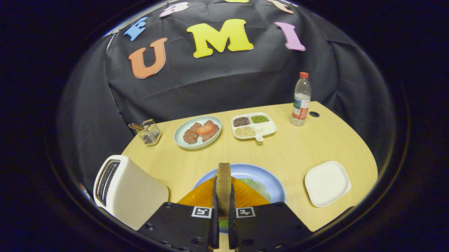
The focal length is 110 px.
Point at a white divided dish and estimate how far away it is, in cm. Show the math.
Location: (268, 128)
Opposite edges: (232, 131), (275, 124)
Apparent size = √((275 − 232)² + (131 − 124)²) = 44 px
Actual size ≈ 16.8 cm
Depth = focal length × actual size ÷ apparent size = 110 × 16.8 ÷ 44 = 42.0 cm
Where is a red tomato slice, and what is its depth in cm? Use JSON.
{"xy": [204, 129], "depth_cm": 44.7}
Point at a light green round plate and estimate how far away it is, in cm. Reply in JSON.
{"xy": [182, 134], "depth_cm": 46.1}
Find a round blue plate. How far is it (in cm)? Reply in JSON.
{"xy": [261, 174], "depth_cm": 23.8}
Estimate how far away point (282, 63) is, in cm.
53.3
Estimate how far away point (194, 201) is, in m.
0.076
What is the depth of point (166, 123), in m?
0.617
